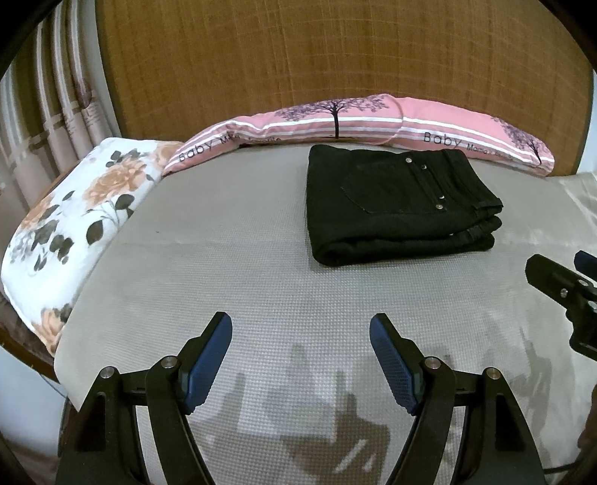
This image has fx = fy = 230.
What's nearer the camera in this picture, pixel [298, 426] or pixel [320, 164]?
1) pixel [298, 426]
2) pixel [320, 164]

1

Need depth of pixel [215, 306] from the camera.
1) 219.6 centimetres
2) 103.5 centimetres
3) 23.0 centimetres
4) 48.8 centimetres

3

how far away is pixel [289, 253] from the camera in this shot
1) 38.6 centimetres
2) 77.9 centimetres
3) 54.8 centimetres
4) 27.1 centimetres

4

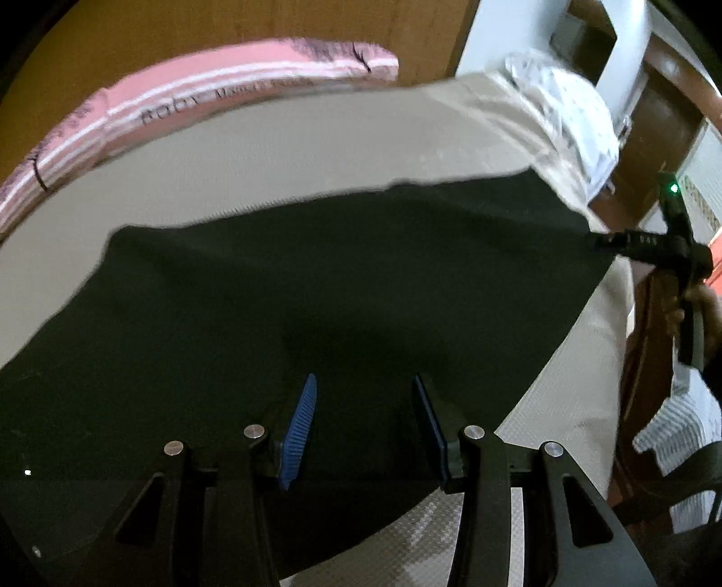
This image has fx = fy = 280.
What's nearer the camera in this picture, pixel [302, 176] or pixel [222, 271]?
1) pixel [222, 271]
2) pixel [302, 176]

1

Need depth of pixel [326, 356] from the camera.
1) 7.2 centimetres
2) 13.9 centimetres

2

how far away is pixel [464, 236] from the camera in this shot
1) 41.7 centimetres
2) 20.9 centimetres

2

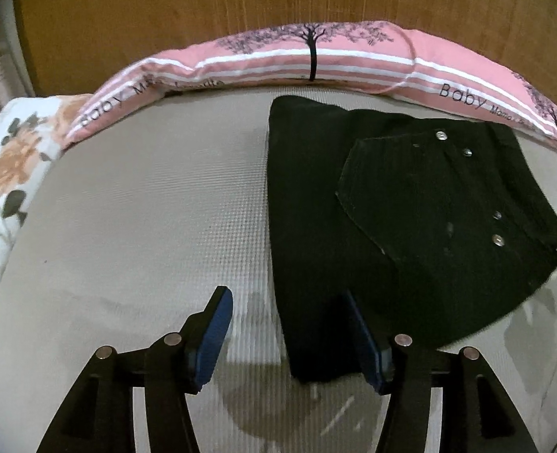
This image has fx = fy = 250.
What's nearer the camera in this picture, pixel [296, 21] or pixel [292, 232]?
1) pixel [292, 232]
2) pixel [296, 21]

1

Need depth of pixel [481, 212] from the camera.
1) 38.0 centimetres
2) 23.6 centimetres
3) 14.6 centimetres

3

how far away is pixel [233, 185] from the camera in this shot
1) 11.8 centimetres
2) 37.9 centimetres
3) 21.2 centimetres

3

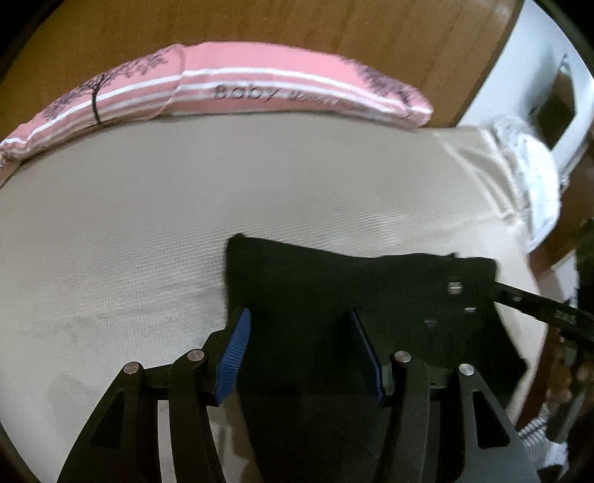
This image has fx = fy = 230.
What's nearer the camera in this picture, pixel [331, 166] or pixel [485, 220]?
1) pixel [331, 166]
2) pixel [485, 220]

1

Need depth of pixel [323, 293] from the camera.
1) 6.8 centimetres
2) 13.7 centimetres
3) 27.6 centimetres

2

how far away is pixel [404, 140] from the camera in this shot
1) 40.5 centimetres
2) 10.8 centimetres
3) 16.8 centimetres
4) 26.1 centimetres

1

